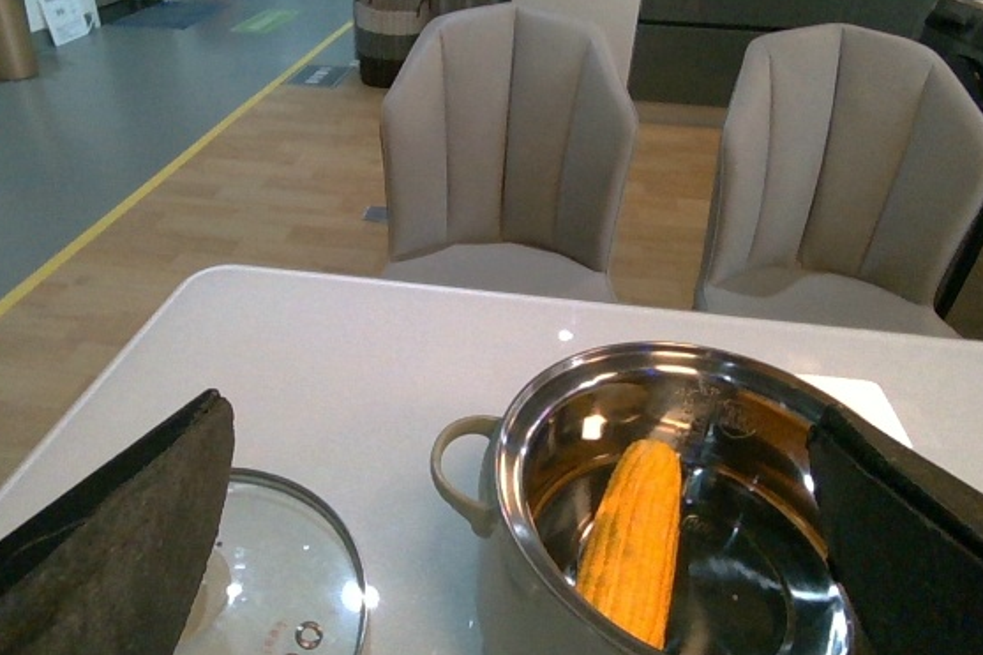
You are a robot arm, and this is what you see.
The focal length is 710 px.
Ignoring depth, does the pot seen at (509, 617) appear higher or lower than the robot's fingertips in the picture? Lower
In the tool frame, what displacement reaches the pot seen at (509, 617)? Right 2.0 cm, down 26.1 cm and forward 14.5 cm
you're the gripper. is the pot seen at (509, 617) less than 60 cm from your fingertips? Yep
